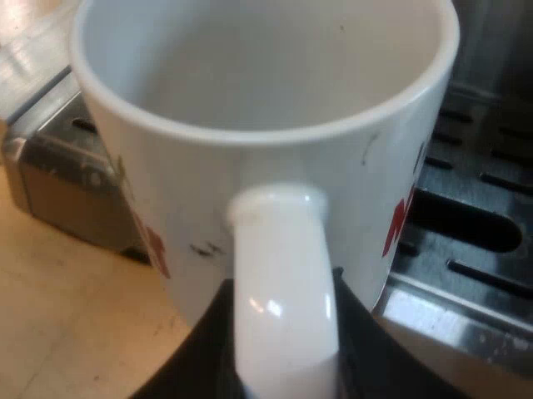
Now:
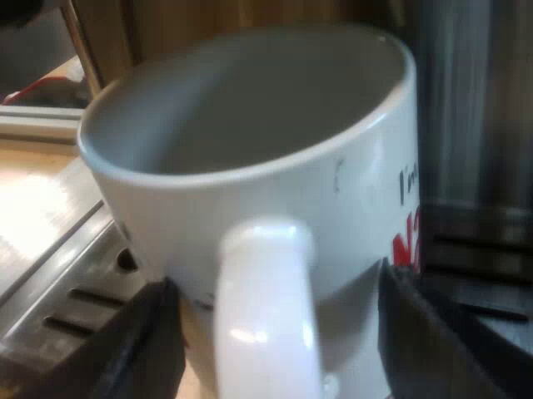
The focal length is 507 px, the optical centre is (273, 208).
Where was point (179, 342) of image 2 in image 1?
on the gripper
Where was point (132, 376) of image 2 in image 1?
on the gripper
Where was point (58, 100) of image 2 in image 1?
out of view
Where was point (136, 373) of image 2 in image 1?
on the gripper
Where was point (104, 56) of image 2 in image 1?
out of view
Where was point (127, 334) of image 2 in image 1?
on the gripper
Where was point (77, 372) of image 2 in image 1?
on the gripper
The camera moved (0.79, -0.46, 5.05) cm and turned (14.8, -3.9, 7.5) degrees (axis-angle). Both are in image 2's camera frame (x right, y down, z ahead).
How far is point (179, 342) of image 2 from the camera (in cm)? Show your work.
Match in image 1: it moves with the camera, so can't triangulate
Estimated depth ≈ 11.1 cm
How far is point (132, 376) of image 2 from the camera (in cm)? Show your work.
Match in image 1: it moves with the camera, so can't triangulate
Estimated depth ≈ 8.3 cm
